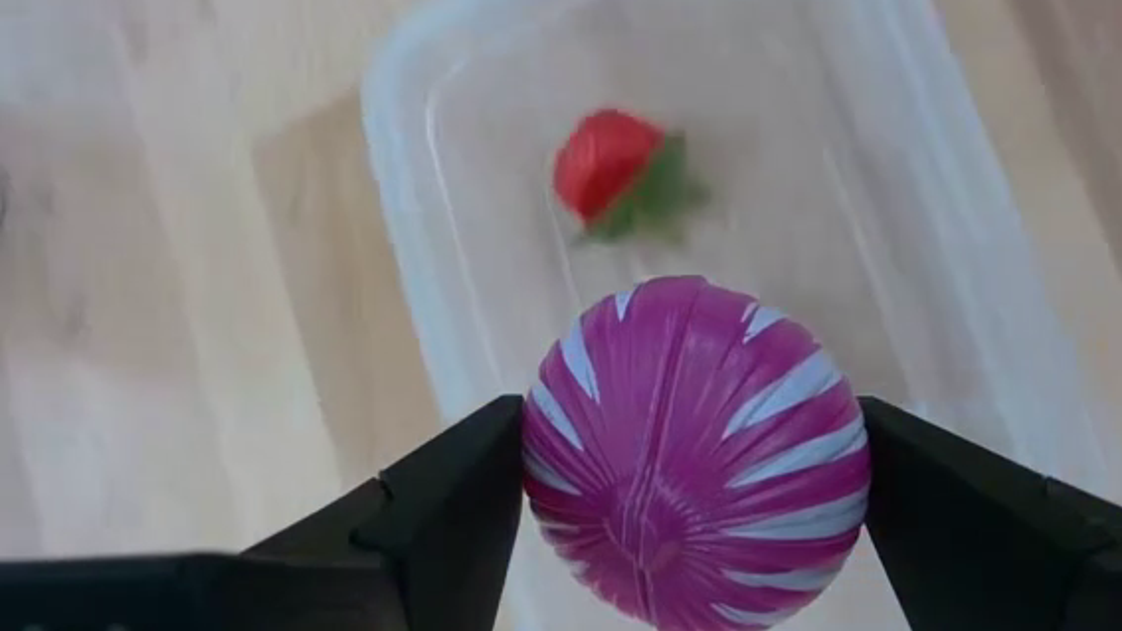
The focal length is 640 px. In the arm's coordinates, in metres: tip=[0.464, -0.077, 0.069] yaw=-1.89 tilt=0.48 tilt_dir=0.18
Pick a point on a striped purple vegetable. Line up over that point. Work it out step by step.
Striped purple vegetable: at (697, 455)
Where the gripper would land: (697, 432)
Error right in the picture ≈ 0.004 m
Error up in the picture ≈ -0.001 m
Picture right, in the arm's axes = (cos(yaw), sin(yaw)) = (cos(-1.89), sin(-1.89)) = (-0.314, -0.949)
Picture up, in the arm's axes = (-sin(yaw), cos(yaw)) = (0.949, -0.314)
Move = error right × picture right + error up × picture up = 0.004 × (-0.314, -0.949) + (-0.001) × (0.949, -0.314) = (-0.002, -0.003) m
Target = tip + move = (0.464, -0.077) + (-0.002, -0.003) = (0.462, -0.080) m
Distance to move = √((-0.002)² + (-0.003)²) = 0.004 m
Lined up before moving (within 0.02 m)? 0.004 < 0.02, so yes
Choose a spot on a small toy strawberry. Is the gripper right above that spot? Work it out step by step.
Small toy strawberry: at (626, 186)
Where the gripper would land: (697, 432)
Error right in the picture ≈ -0.026 m
Error up in the picture ≈ 0.057 m
Picture right, in the arm's axes = (cos(yaw), sin(yaw)) = (cos(-1.89), sin(-1.89)) = (-0.314, -0.949)
Picture up, in the arm's axes = (-sin(yaw), cos(yaw)) = (0.949, -0.314)
Move = error right × picture right + error up × picture up = -0.026 × (-0.314, -0.949) + 0.057 × (0.949, -0.314) = (0.062, 0.007) m
Target = tip + move = (0.464, -0.077) + (0.062, 0.007) = (0.526, -0.070) m
Distance to move = √(0.062² + 0.007²) = 0.062 m
Lined up (within 0.02 m)? 0.062 ≥ 0.02, so no
